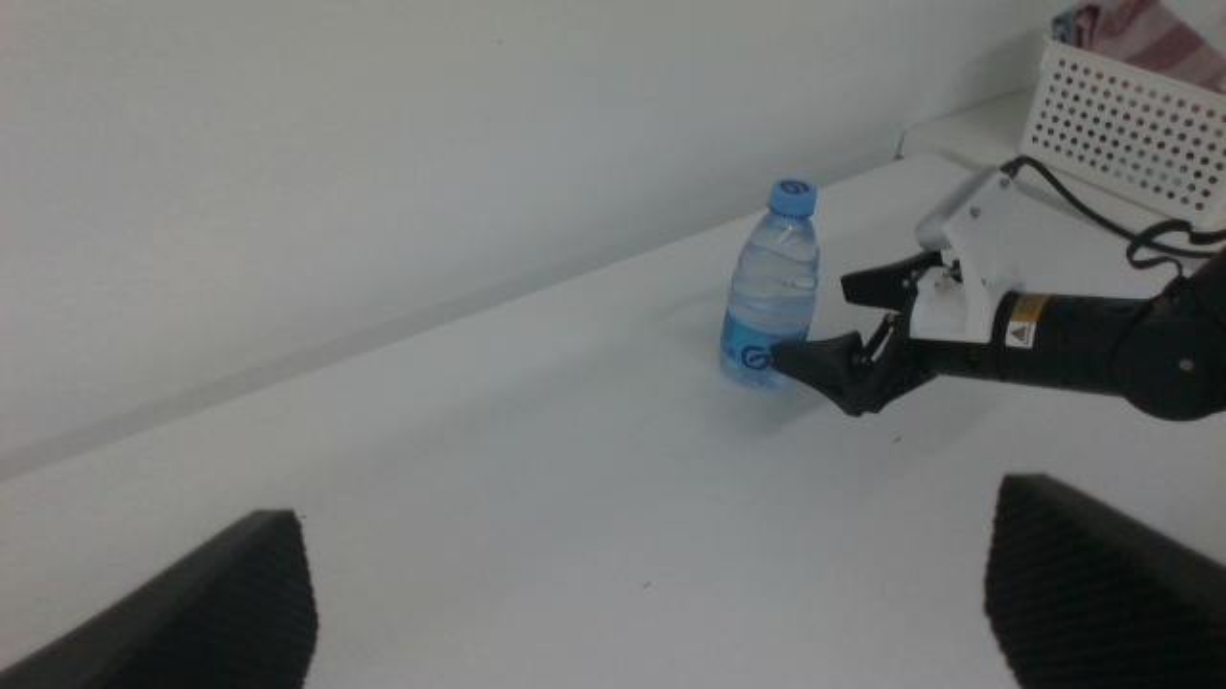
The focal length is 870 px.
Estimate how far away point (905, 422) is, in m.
0.630
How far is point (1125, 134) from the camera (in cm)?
91.4
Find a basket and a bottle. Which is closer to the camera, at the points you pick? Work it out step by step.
Basket: at (1125, 127), depth ≈ 91.0 cm
Bottle: at (772, 293), depth ≈ 61.5 cm
Compare the depths: 61.5 < 91.0
Answer: bottle
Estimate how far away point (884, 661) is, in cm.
48.0
